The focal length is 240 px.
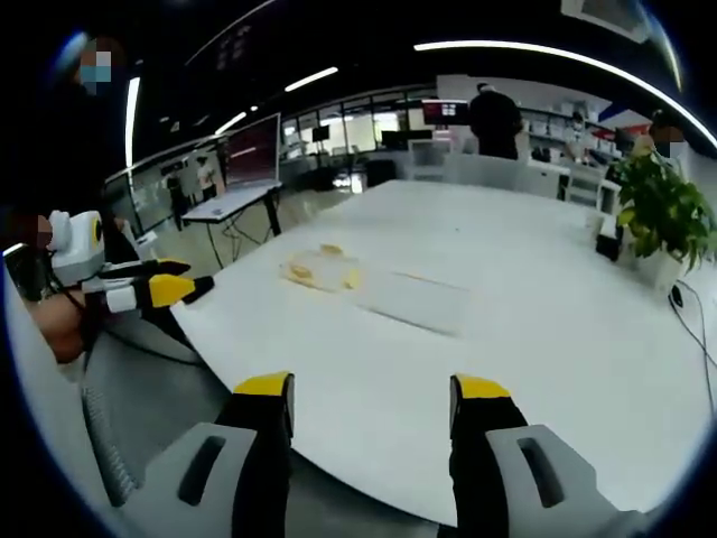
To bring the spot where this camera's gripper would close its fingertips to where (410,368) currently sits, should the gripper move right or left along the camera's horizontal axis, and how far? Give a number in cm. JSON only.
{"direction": "right", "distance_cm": 4.0}

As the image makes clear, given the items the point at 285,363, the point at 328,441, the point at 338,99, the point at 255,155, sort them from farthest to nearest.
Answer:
the point at 338,99
the point at 255,155
the point at 285,363
the point at 328,441

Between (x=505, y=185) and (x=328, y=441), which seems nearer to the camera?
(x=328, y=441)

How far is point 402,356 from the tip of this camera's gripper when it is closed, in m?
0.17

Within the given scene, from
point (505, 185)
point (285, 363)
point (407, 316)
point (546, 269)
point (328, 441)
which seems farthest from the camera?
point (505, 185)

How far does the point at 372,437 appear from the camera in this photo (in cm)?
19.8

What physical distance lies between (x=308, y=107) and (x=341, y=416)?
639.2cm

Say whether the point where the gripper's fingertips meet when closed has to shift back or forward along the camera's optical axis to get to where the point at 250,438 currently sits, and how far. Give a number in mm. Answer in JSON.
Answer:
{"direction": "back", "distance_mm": 73}

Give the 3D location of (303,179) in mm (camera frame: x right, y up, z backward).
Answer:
(-1477, 2120, -4962)

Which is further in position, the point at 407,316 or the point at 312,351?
the point at 407,316

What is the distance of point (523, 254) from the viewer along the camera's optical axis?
44.7cm

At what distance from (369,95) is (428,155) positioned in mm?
3950

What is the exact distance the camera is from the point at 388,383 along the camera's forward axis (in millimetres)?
253

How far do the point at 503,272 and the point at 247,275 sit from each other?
56.2 cm

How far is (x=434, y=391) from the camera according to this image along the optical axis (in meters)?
0.23

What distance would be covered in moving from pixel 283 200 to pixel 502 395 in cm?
517.6

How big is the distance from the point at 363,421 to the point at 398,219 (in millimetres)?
584

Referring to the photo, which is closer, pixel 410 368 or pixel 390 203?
pixel 410 368

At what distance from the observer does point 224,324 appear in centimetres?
37.2

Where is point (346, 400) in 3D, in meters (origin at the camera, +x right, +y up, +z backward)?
(-0.024, -0.143, -0.240)

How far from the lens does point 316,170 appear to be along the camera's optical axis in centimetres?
497.7

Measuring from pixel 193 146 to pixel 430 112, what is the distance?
5520 millimetres

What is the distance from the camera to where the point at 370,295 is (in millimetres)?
401

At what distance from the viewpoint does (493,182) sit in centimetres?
100.7

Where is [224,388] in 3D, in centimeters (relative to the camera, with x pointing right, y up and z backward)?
(-20.1, -16.1, -26.0)

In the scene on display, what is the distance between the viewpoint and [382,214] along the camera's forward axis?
752mm

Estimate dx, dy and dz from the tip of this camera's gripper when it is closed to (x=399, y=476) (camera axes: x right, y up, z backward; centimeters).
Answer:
(1.8, -13.3, -3.0)
